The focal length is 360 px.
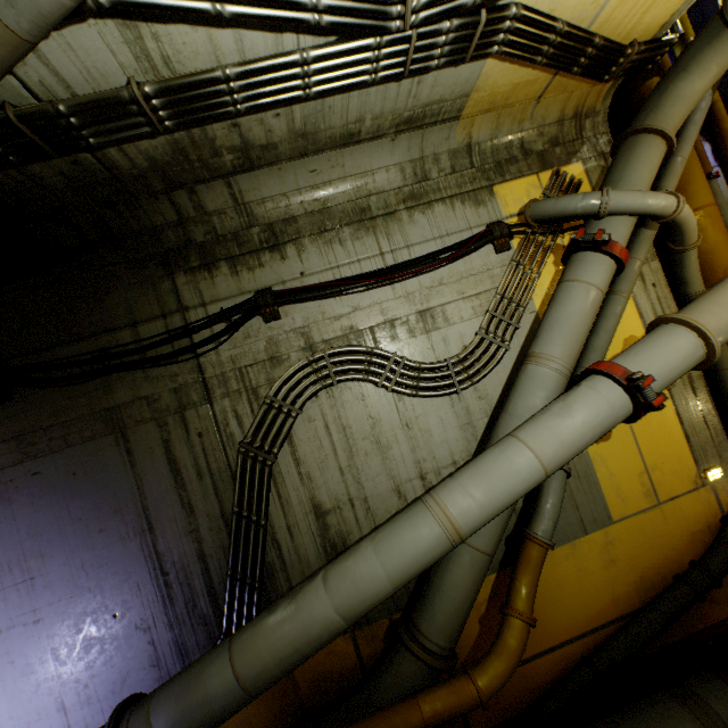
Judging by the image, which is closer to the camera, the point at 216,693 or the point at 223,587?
the point at 216,693

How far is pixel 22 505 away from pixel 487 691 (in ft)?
16.2

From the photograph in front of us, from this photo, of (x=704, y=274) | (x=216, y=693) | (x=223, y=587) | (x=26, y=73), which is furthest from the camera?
(x=704, y=274)

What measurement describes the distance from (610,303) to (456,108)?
2.88 m

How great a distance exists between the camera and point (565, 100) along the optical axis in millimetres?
4586

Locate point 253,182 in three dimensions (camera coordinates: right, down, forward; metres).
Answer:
(-1.27, -2.07, 4.16)

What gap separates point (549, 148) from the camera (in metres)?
4.85

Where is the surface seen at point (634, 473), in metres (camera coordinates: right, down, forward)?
(3.38, 1.37, 4.55)

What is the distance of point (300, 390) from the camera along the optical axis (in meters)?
4.18

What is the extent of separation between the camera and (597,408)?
330cm

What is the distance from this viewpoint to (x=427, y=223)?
4.59m

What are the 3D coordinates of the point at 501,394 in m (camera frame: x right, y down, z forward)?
(1.69, 0.37, 4.48)

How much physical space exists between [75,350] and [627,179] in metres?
6.50

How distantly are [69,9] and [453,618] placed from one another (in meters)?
5.17

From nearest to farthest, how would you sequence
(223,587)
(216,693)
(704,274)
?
1. (216,693)
2. (223,587)
3. (704,274)

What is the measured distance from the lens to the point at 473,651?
165 inches

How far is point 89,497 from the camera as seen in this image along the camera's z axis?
13.0ft

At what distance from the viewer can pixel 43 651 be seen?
3.78 meters

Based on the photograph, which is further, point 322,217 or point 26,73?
point 322,217

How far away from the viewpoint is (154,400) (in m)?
4.10

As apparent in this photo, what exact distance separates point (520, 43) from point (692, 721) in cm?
632

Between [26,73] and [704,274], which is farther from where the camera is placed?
[704,274]

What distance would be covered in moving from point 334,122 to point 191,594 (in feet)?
17.1
